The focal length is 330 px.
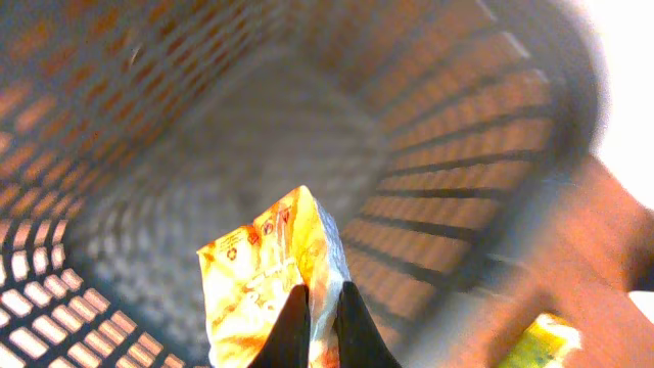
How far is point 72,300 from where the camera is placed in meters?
0.313

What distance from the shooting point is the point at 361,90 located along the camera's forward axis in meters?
0.404

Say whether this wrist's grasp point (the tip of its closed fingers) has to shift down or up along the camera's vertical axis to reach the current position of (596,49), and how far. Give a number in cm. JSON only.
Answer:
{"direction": "up", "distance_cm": 11.4}

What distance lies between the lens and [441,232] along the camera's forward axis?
0.248 m

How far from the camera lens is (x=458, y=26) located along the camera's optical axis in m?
0.249

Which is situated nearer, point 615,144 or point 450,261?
point 450,261

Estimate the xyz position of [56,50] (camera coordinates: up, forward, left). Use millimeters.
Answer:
(81, 198, 164)

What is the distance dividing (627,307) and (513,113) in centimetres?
51.5

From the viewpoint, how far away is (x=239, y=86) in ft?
1.335

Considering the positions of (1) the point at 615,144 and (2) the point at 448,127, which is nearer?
(2) the point at 448,127

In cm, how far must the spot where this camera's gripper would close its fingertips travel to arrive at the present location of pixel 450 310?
11.8

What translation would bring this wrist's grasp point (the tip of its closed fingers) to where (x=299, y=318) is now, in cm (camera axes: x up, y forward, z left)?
(0.3, -2.0, 0.5)

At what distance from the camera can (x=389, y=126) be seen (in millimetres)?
422

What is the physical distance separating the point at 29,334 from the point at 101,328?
0.060 meters

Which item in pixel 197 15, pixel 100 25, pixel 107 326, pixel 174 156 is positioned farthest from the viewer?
pixel 174 156

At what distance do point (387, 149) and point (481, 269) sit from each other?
0.262m

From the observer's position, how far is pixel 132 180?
0.371 metres

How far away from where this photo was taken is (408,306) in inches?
8.42

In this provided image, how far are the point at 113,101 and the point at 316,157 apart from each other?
0.224 meters

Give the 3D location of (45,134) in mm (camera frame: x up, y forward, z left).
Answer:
(37, 237, 205)

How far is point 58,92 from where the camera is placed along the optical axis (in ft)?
0.725

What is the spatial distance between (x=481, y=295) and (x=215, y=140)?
1.077ft

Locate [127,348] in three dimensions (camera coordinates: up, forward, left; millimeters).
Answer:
(-158, 318, 195)

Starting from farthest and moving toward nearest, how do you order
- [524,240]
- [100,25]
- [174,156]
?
[174,156], [100,25], [524,240]

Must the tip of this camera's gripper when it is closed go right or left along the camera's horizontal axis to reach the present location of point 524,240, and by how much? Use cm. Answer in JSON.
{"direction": "right", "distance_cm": 10.8}

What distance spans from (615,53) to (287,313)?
56.5 cm

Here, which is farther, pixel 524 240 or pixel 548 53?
pixel 548 53
